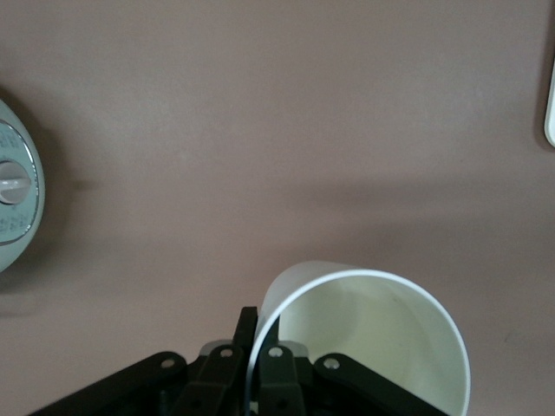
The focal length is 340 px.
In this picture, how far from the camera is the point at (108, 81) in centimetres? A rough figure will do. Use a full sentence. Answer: Relative to the camera, the point at (108, 81) sits at a depth of 38 centimeters.
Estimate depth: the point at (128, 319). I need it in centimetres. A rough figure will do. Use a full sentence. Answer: The distance between the lens and the point at (128, 319) is 43 centimeters.
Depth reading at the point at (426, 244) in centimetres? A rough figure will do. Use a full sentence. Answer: From the lens, the point at (426, 244) is about 43 centimeters away.
